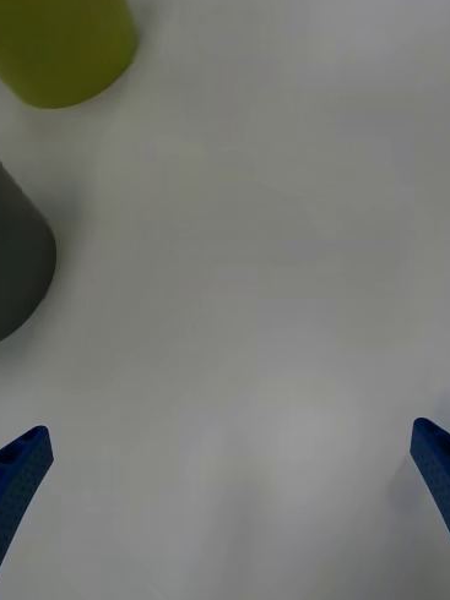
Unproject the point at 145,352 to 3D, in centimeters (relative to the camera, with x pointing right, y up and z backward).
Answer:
(-6.3, -4.1, -38.4)

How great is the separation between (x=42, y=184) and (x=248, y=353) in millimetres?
274

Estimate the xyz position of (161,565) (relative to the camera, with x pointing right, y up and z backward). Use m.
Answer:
(-0.043, -0.178, -0.322)

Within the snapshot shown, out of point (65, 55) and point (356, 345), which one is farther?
point (65, 55)

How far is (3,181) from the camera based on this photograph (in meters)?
0.358

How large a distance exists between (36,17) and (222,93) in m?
0.174

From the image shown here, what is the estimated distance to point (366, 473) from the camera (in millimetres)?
316

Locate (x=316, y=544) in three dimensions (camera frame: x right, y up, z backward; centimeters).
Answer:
(5.9, -15.8, -30.7)

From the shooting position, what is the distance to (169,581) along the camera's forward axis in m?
0.317

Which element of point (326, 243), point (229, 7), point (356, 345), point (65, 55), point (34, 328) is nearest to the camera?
point (356, 345)

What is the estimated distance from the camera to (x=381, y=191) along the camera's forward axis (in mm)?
391

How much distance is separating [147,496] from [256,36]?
1.452ft

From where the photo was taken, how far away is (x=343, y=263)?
375 mm

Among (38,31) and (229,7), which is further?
(229,7)

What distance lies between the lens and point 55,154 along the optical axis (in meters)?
0.488

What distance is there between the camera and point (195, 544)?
12.70 inches

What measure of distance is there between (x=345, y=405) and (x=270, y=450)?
0.061m

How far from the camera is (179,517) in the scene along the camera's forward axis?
1.087 feet

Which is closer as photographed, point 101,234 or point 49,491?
point 49,491

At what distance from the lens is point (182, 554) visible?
1.057 ft

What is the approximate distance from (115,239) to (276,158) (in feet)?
0.524

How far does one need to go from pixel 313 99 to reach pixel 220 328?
0.233 metres

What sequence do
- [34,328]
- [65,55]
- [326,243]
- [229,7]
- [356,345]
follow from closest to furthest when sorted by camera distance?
[356,345] < [326,243] < [34,328] < [65,55] < [229,7]
